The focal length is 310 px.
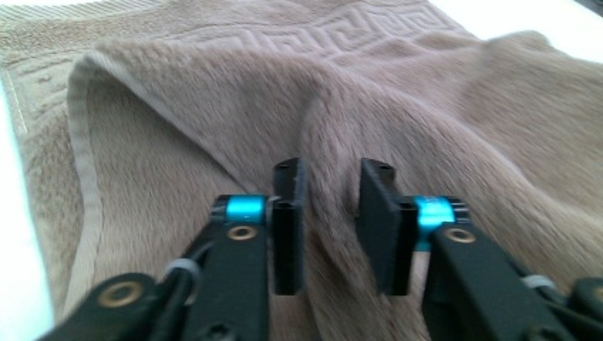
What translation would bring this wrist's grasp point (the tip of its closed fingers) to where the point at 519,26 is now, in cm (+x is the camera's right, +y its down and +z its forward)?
(21.9, -15.9, 20.7)

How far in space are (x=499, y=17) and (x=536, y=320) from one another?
37.6 cm

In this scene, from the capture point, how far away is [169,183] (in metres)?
0.110

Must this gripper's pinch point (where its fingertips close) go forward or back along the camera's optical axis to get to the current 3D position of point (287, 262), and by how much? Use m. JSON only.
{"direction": "back", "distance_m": 0.034}

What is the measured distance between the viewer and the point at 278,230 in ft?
0.254

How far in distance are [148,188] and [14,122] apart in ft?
0.300

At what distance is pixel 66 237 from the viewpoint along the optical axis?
112 millimetres

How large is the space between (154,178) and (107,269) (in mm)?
33

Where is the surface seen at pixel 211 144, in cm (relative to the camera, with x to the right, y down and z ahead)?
(-3.2, -0.9, 10.9)

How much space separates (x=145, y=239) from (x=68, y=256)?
4.2cm

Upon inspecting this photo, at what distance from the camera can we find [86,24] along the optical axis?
0.188m

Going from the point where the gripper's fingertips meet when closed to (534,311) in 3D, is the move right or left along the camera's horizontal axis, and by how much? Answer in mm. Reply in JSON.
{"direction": "right", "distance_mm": 26}

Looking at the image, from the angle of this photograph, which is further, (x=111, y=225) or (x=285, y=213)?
(x=111, y=225)

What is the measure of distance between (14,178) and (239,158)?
10.1 centimetres

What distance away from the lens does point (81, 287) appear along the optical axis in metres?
0.105

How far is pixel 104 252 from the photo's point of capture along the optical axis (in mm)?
97

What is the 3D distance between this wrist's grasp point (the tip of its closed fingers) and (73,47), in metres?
0.173

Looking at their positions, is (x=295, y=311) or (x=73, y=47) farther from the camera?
(x=73, y=47)

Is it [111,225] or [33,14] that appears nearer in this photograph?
[111,225]

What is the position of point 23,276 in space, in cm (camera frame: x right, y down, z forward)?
(-10.0, 3.8, 11.0)

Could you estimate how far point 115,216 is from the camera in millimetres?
103

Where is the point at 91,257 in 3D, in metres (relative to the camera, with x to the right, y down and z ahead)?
(-0.067, 0.028, 0.098)

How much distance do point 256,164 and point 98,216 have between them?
56 millimetres

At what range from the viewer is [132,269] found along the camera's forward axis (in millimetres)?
94

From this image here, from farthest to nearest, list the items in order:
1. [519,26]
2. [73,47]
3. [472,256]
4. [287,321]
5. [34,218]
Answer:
[519,26] > [73,47] > [34,218] > [287,321] > [472,256]

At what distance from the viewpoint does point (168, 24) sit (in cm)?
19.8

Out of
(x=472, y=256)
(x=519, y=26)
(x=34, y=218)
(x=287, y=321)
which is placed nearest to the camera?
(x=472, y=256)
